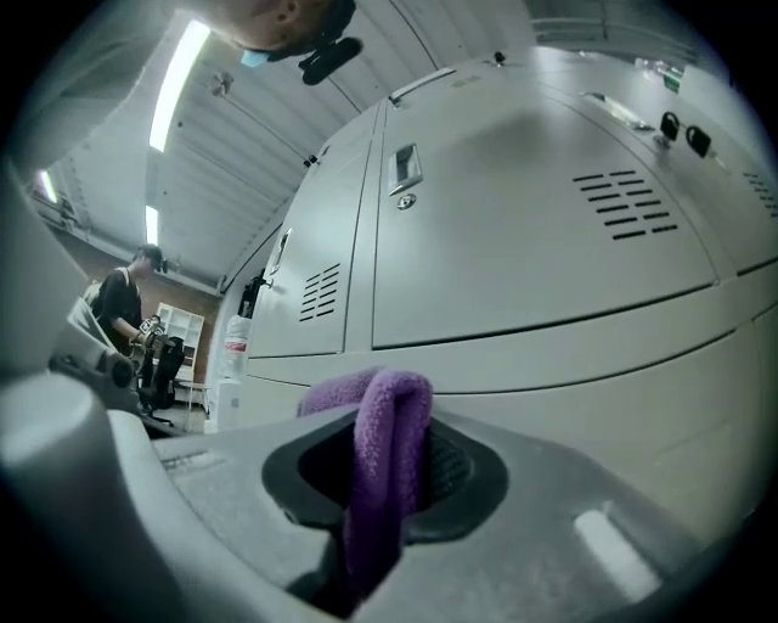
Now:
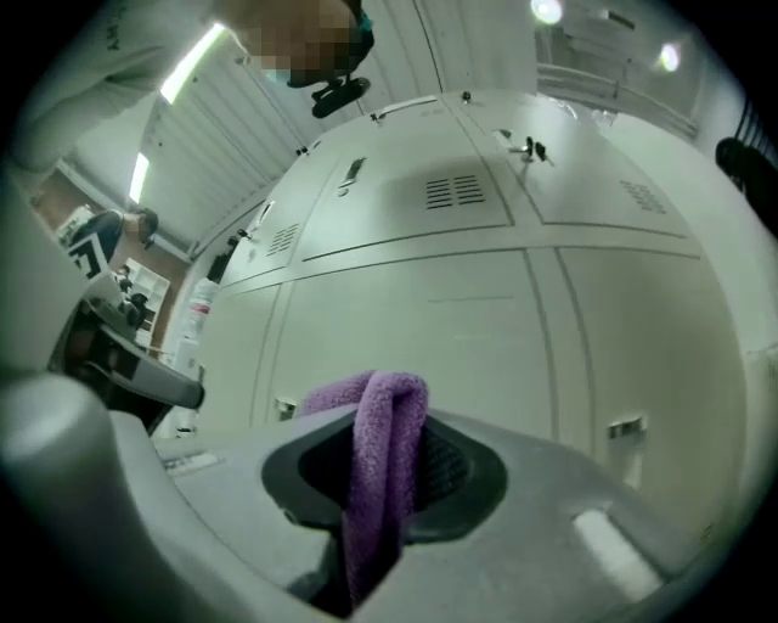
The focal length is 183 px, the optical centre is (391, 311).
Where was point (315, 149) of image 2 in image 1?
[326, 155]
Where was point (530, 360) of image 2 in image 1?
out of view
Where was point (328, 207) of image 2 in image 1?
[389, 232]
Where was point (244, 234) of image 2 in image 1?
[263, 281]
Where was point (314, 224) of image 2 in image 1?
[372, 267]
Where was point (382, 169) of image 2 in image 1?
[460, 157]
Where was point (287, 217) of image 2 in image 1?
[317, 252]
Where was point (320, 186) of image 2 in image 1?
[355, 198]
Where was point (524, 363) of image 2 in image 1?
out of view
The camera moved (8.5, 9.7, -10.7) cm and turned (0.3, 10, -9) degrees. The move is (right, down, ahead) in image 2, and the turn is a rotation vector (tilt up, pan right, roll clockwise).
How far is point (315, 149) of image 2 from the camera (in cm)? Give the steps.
Same point in image 1: (326, 155)
Lens distortion: too large to triangulate
Depth by eye ≈ 55.5 cm
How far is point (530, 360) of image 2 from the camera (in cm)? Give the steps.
Same point in image 1: out of view, so can't triangulate
Depth by eye ≈ 10.6 cm
